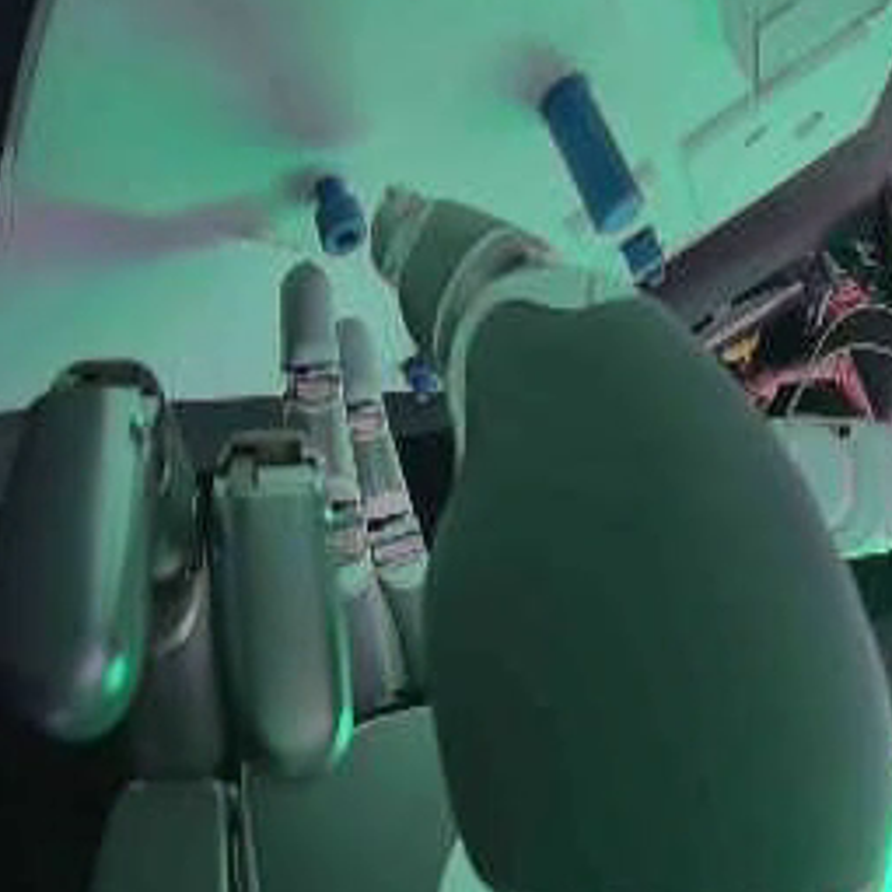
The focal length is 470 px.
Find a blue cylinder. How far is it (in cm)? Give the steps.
Location: (571, 113)
Endpoints: (559, 83), (624, 226)
Apparent size = √((624 - 559)² + (226 - 83)²) = 157 px
True size ≈ 4.2 cm
Depth = focal length · true size / apparent size = 470 · 4.2 / 157 = 12.6 cm
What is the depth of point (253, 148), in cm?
10.6
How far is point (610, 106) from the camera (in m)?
0.16
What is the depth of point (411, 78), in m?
0.11
